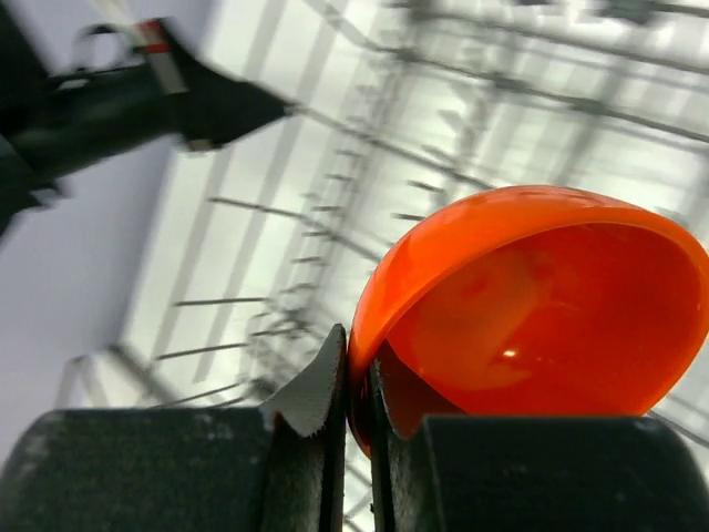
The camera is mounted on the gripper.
Along the camera's viewing axis, the spot at (x=27, y=376) is 27.2 inches out.
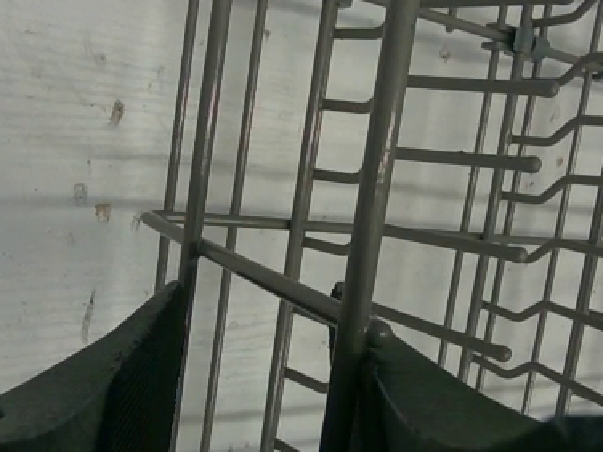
Along the camera's viewing axis, the spot at (x=143, y=122) is 8.7 inches out.
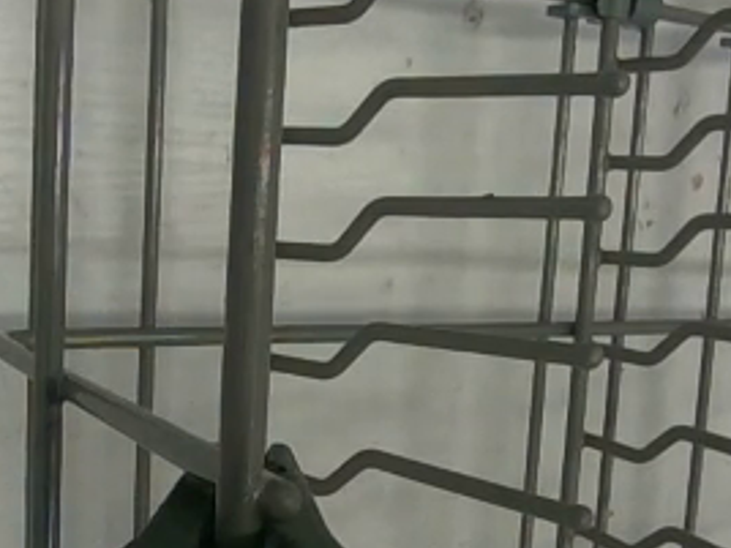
Along the camera's viewing axis, the spot at (x=132, y=366) is 9.8 inches out.
